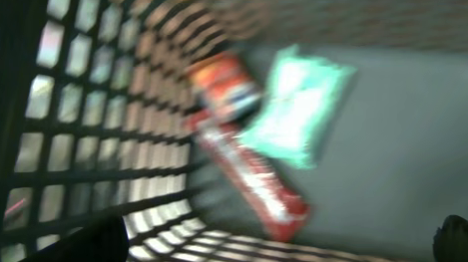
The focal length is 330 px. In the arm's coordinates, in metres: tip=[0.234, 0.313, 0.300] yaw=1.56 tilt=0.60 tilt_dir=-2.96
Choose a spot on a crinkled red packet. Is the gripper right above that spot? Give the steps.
Crinkled red packet: at (281, 209)
Where the gripper would land: (310, 180)
Offset right in the picture ≈ -0.031 m
Offset up in the picture ≈ -0.030 m
Picture right, in the arm's axes = (cos(yaw), sin(yaw)) = (cos(1.56), sin(1.56)) = (0.011, 1.000)
Picture up, in the arm's axes = (-sin(yaw), cos(yaw)) = (-1.000, 0.011)
Move = offset right × picture right + offset up × picture up = -0.031 × (0.011, 1.000) + (-0.030) × (-1.000, 0.011) = (0.030, -0.031) m
New position = tip + move = (0.234, 0.313) + (0.030, -0.031) = (0.264, 0.282) m
Distance to move = √(0.030² + (-0.031)²) = 0.043 m
Lined up (within 0.02 m)? 0.043 ≥ 0.02, so no
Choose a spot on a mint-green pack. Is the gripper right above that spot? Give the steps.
Mint-green pack: at (308, 79)
Where the gripper would land: (310, 180)
Offset right in the picture ≈ -0.001 m
Offset up in the picture ≈ 0.114 m
Picture right, in the arm's axes = (cos(yaw), sin(yaw)) = (cos(1.56), sin(1.56)) = (0.011, 1.000)
Picture up, in the arm's axes = (-sin(yaw), cos(yaw)) = (-1.000, 0.011)
Move = offset right × picture right + offset up × picture up = -0.001 × (0.011, 1.000) + 0.114 × (-1.000, 0.011) = (-0.114, 0.000) m
New position = tip + move = (0.234, 0.313) + (-0.114, 0.000) = (0.120, 0.313) m
Distance to move = √((-0.114)² + 0.000²) = 0.114 m
Lined up (within 0.02 m)? 0.114 ≥ 0.02, so no
